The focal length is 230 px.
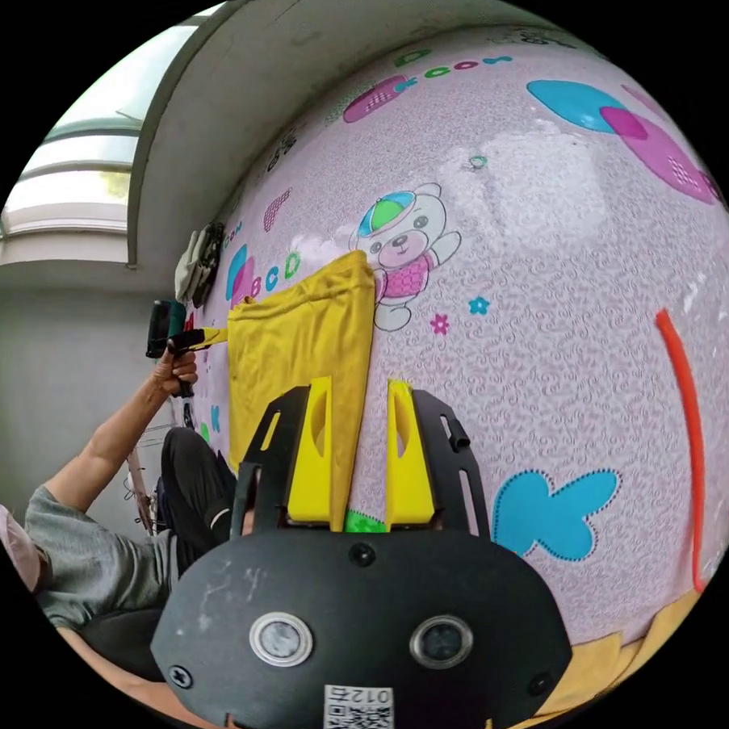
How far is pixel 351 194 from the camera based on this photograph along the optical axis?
243 millimetres

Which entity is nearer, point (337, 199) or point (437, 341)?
point (437, 341)

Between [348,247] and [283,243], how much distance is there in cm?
17.0

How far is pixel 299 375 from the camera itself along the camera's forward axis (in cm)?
25.4

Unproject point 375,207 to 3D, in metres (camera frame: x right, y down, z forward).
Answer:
(0.012, -0.173, 0.217)

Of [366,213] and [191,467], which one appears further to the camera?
[191,467]

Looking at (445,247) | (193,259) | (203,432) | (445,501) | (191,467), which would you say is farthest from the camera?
(203,432)

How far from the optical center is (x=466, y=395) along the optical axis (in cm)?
15.4

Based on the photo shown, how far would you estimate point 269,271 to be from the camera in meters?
0.365

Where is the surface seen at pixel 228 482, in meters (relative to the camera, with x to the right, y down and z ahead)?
(-0.342, 0.290, 0.460)

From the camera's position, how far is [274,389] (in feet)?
0.998

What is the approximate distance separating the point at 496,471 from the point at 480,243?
0.558 ft

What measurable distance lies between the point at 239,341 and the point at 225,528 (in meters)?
0.437

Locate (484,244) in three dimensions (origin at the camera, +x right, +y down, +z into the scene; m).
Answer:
(0.092, -0.093, 0.147)

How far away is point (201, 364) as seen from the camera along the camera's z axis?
0.694m

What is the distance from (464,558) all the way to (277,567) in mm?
45

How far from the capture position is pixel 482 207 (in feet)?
0.480

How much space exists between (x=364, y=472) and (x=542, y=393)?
0.172m

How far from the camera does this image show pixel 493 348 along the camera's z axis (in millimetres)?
144

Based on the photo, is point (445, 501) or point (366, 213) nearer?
point (445, 501)

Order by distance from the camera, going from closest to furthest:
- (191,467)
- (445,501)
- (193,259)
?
(445,501), (191,467), (193,259)

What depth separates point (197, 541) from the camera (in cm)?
38.6

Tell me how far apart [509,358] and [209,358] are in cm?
75.0
